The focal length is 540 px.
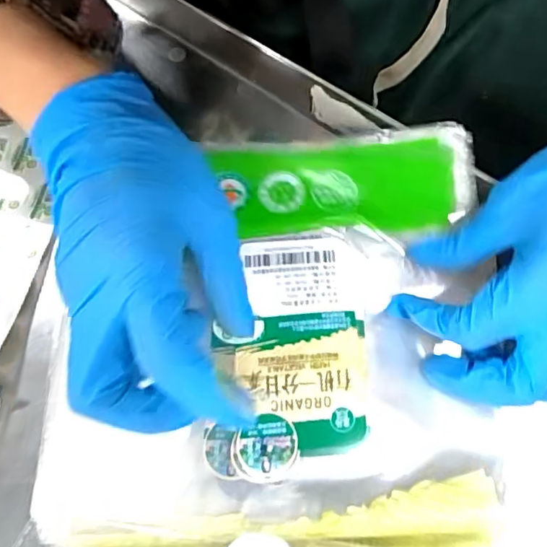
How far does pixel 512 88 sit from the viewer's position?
0.385m

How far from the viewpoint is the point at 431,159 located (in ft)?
0.914

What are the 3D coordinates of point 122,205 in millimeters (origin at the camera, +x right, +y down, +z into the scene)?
(-55, -26, 212)

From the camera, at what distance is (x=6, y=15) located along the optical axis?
24.2 centimetres

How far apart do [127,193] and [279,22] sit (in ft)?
0.555

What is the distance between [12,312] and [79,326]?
0.375 ft

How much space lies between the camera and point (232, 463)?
253 mm

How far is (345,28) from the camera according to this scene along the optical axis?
324 millimetres

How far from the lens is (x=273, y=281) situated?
0.277m

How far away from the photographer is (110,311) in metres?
0.204

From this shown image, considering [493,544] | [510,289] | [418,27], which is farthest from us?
[418,27]

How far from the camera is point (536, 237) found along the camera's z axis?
21.8cm

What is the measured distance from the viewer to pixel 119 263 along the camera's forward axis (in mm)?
204

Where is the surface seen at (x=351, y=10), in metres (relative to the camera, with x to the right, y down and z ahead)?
(0.048, -0.161, 0.322)

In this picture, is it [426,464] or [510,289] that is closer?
[510,289]

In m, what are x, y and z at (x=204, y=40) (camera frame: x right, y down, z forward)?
(-0.044, -0.156, 0.364)

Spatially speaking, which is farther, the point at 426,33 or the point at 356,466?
the point at 426,33

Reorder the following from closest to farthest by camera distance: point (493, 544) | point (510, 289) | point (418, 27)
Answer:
point (510, 289) < point (493, 544) < point (418, 27)

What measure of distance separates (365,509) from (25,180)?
0.852ft

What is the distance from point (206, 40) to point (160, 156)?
6.91 inches

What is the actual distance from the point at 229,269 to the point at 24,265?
0.446 ft

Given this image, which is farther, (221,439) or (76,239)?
(221,439)
